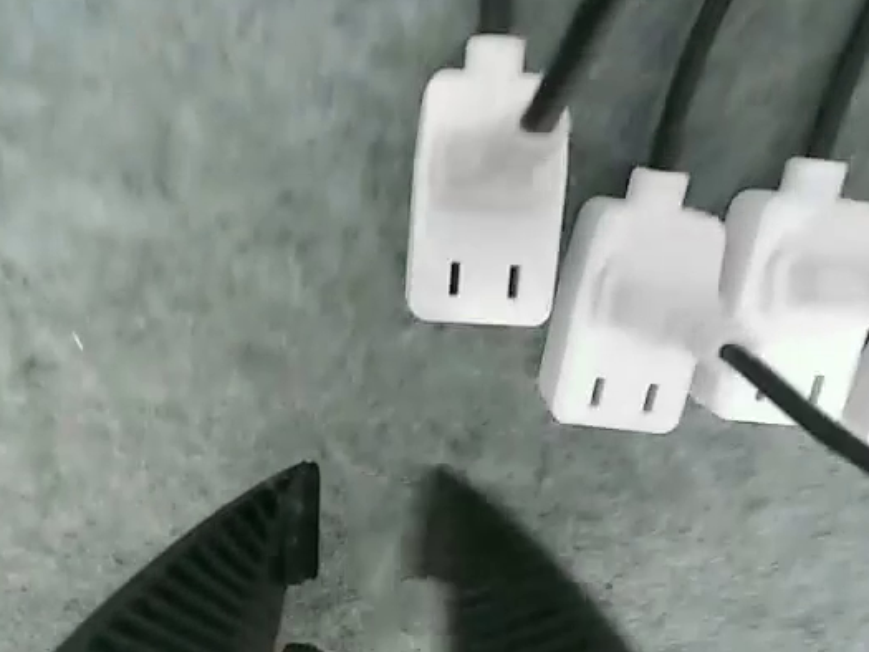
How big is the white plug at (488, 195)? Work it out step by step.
Physical size ≈ 5.4 cm
Endpoints: (480, 323), (499, 36)
Size in pixels = √((499 - 480)² + (323 - 36)²) = 288 px
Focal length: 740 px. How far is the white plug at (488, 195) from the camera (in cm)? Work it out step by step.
Distance = focal length × physical size / size in pixels = 740 × 5.4 / 288 = 13.9 cm
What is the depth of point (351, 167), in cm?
16.7
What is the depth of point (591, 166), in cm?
16.6
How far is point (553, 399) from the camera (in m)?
0.170
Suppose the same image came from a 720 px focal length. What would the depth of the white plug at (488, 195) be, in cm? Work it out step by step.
Distance = focal length × physical size / size in pixels = 720 × 5.4 / 288 = 13.5 cm
